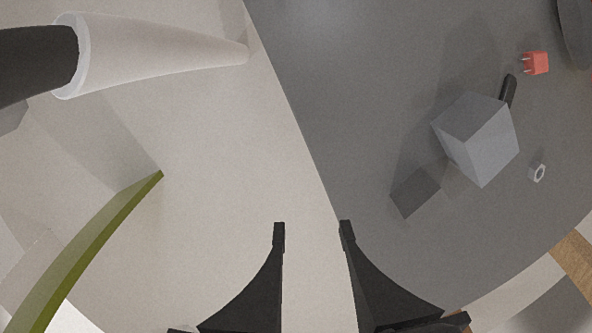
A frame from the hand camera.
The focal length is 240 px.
Prompt: Say whether the spot at [463, 236] is located less than 100 mm from the camera that shot this.
Response: no

Prompt: distance from the charger at [535, 62] to the nut at [534, 169]?
Response: approx 139 mm

Prompt: Is the block at [477, 136] in front of the USB stick at [508, 90], as seen from the camera?
Response: yes

Prompt: Distance between the USB stick at [508, 90] and the block at [477, 136] please
Response: About 97 mm apart.

Prompt: From where this photo was taken, how far away is the spot at [398, 224]?
Response: About 238 mm.

Prompt: What's the distance to the charger at [535, 62] from the camera position?
Response: Its depth is about 142 mm.

Prompt: Does the nut at [534, 169] appear deeper in the image than the spot at [175, 113]?
Response: no

Prompt: The spot at [365, 186] is how far from the camera?
Response: Estimated at 217 mm.

